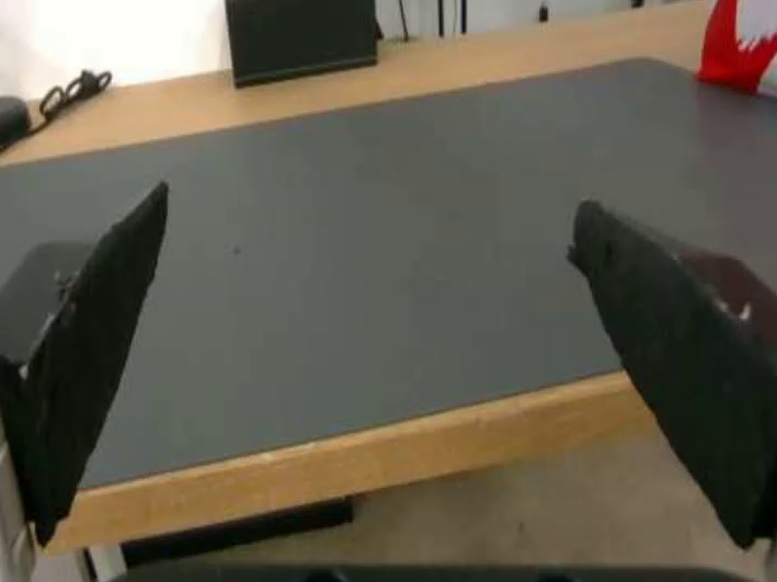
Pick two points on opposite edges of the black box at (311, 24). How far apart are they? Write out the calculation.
Actual size ≈ 19.5 cm
Edges: (229, 36), (374, 16)
Size in the image = sqrt((374 - 229)^2 + (36 - 16)^2) = 146 px
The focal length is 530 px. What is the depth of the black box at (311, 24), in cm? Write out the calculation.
Depth = focal length * actual size / size in the image = 530 * 19.5 / 146 = 70.8 cm
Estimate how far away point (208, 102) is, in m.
0.690
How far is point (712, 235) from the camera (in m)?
0.325
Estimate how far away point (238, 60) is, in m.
0.712
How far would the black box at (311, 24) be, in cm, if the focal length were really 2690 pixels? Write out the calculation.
Depth = focal length * actual size / size in the image = 2690 * 19.5 / 146 = 359.3 cm
